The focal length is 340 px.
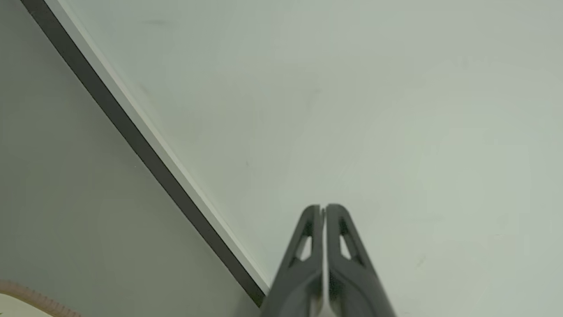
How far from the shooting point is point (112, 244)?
23.38 inches

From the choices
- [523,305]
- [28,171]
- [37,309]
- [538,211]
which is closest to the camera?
[37,309]

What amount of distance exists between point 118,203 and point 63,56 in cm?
27.6

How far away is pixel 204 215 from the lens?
29.55 inches

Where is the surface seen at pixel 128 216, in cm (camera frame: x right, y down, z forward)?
(-27.9, 10.7, 64.4)

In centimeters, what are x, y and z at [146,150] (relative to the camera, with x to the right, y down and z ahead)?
(-26.7, -1.4, 70.7)

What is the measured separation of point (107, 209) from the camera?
24.14 inches

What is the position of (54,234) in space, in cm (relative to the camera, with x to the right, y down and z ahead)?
(-33.3, 11.2, 51.8)

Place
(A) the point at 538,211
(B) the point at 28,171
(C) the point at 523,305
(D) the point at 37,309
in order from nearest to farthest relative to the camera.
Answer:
1. (D) the point at 37,309
2. (B) the point at 28,171
3. (A) the point at 538,211
4. (C) the point at 523,305

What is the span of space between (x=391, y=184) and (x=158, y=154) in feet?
1.50

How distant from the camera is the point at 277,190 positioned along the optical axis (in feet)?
2.29

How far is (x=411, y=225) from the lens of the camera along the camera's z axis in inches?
26.47

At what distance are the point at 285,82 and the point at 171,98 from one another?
0.21 metres

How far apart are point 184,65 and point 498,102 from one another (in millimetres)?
526

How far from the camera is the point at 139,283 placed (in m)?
0.61

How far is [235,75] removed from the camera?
23.70 inches

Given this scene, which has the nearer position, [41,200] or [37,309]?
[37,309]

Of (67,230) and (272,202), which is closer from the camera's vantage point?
(67,230)

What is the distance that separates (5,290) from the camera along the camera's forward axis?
12.17 inches

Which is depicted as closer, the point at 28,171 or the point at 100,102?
the point at 28,171

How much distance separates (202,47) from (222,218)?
35.8 cm

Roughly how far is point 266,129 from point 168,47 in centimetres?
21.0

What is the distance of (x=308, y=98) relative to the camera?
1.951 feet
